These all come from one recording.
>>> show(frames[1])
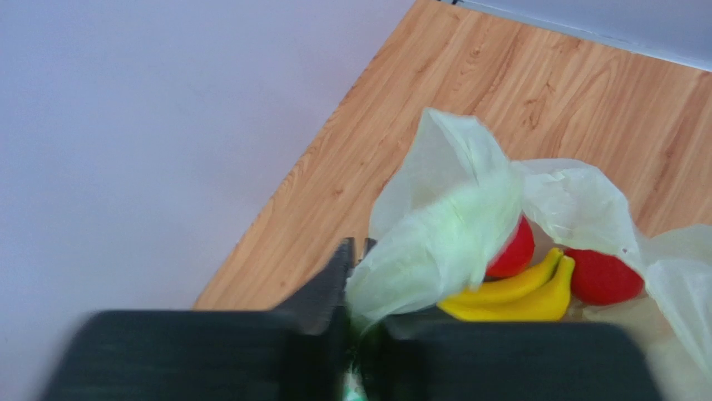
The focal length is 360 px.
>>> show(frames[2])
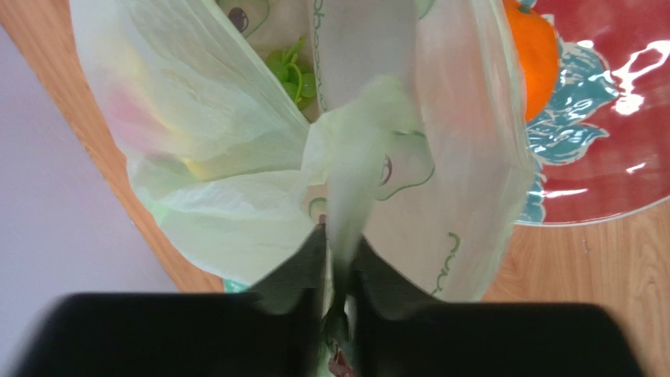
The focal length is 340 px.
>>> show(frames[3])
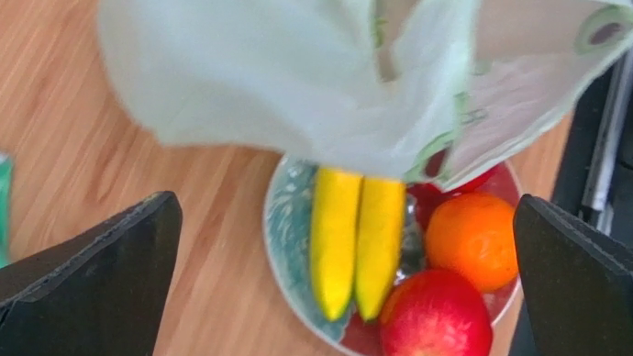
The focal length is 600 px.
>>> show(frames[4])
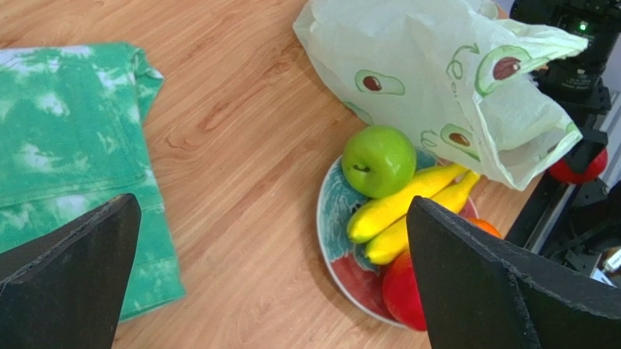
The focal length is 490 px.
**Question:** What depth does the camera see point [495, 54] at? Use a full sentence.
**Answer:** From the lens, point [495, 54] is about 43.5cm away.

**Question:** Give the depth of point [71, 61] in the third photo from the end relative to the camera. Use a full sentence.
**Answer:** Point [71, 61] in the third photo from the end is at a depth of 41.7cm.

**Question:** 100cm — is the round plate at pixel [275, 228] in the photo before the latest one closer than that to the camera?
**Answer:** Yes

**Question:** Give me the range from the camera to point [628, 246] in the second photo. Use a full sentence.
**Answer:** The camera sees point [628, 246] in the second photo at a depth of 25.1cm.

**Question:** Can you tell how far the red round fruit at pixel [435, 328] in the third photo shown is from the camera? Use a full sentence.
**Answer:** The red round fruit at pixel [435, 328] in the third photo shown is at a depth of 39.3cm.

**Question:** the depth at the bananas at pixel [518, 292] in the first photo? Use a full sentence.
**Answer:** From the lens, the bananas at pixel [518, 292] in the first photo is about 38.9cm away.

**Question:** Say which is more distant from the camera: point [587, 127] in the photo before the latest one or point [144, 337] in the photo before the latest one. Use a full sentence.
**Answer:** Between point [144, 337] in the photo before the latest one and point [587, 127] in the photo before the latest one, the one that lies farther from the camera is point [587, 127] in the photo before the latest one.

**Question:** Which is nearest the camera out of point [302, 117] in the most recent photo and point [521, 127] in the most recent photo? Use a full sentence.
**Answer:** Of point [302, 117] in the most recent photo and point [521, 127] in the most recent photo, the shallower in depth is point [521, 127] in the most recent photo.

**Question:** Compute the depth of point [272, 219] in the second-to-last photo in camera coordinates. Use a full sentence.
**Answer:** The scene depth at point [272, 219] in the second-to-last photo is 46.9cm.

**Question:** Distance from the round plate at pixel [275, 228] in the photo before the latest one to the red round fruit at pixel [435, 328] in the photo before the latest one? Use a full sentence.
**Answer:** distance from the red round fruit at pixel [435, 328] in the photo before the latest one to the round plate at pixel [275, 228] in the photo before the latest one is roughly 14.6cm

